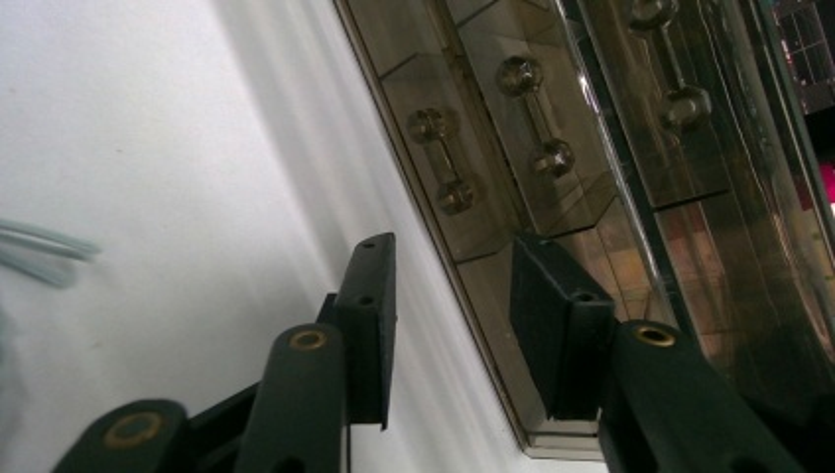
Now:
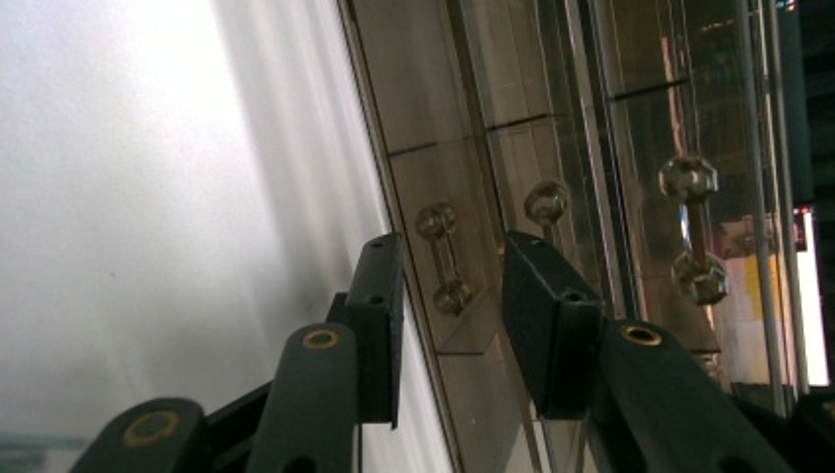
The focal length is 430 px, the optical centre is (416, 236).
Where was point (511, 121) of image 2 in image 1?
[475, 10]
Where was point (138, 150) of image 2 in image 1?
[135, 57]
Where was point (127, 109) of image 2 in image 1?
[122, 25]
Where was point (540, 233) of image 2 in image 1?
[522, 112]
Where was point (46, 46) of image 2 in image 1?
out of view
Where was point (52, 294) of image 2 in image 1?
[74, 155]
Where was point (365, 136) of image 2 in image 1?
[355, 65]
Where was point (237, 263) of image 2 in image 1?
[233, 155]
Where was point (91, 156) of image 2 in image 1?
[95, 58]
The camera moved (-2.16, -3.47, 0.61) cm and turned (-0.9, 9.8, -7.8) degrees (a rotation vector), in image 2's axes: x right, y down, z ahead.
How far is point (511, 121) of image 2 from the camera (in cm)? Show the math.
In image 1: (475, 10)
Lens distortion: small
Corrected for the turn = (475, 10) rotated by (0.9, -9.8, 7.8) degrees = (432, 10)
Disparity in y = 10 − 121 = -111 px
Pixels from centre = 10 − 236 = -226 px
Depth = (focal length × move down − pixels from centre × move ahead) / disparity = (430 × (-3.47) − (-226) × 0.61) / (-111) = (-1492.1 − (-137.86)) / (-111) = -1354.24 / (-111) = 12.2 cm
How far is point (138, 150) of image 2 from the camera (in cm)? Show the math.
In image 1: (135, 57)
Lens distortion: small
Corrected for the turn = (135, 57) rotated by (0.9, -9.8, 7.8) degrees = (46, -24)
Disparity in y = -24 − 150 = -174 px
Pixels from centre = -24 − 236 = -260 px
Depth = (focal length × move down − pixels from centre × move ahead) / disparity = (430 × (-3.47) − (-260) × 0.61) / (-174) = (-1492.1 − (-158.6)) / (-174) = -1333.5 / (-174) = 7.7 cm
